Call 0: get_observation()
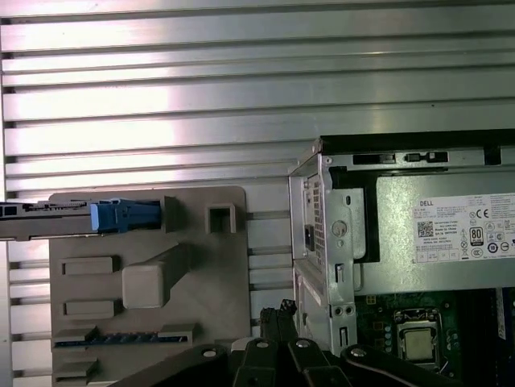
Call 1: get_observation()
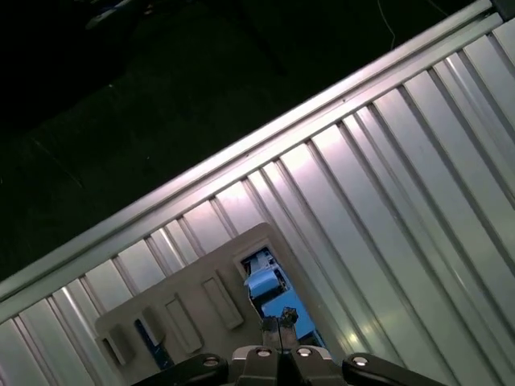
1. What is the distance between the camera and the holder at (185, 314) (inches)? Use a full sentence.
The holder at (185, 314) has a depth from the camera of 12.4in.
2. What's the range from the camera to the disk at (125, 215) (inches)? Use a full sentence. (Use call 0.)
The disk at (125, 215) has a depth from the camera of 9.1in.
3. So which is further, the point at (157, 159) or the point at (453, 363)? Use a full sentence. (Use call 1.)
Of the point at (157, 159) and the point at (453, 363), the one with the larger depth is the point at (157, 159).
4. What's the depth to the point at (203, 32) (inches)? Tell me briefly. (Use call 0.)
The scene depth at the point at (203, 32) is 14.4in.
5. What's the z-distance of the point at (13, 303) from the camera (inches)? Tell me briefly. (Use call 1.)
The point at (13, 303) appears at a camera distance of 12.9in.
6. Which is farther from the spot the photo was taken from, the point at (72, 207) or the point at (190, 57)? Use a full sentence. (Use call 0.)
For the point at (72, 207) versus the point at (190, 57), the deeper object is the point at (190, 57).
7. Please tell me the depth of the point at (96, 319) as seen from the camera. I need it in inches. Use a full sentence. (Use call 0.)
The distance from the camera to the point at (96, 319) comes out to 13.6in.
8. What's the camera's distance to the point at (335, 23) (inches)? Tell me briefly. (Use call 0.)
The camera is separated from the point at (335, 23) by 14.5in.
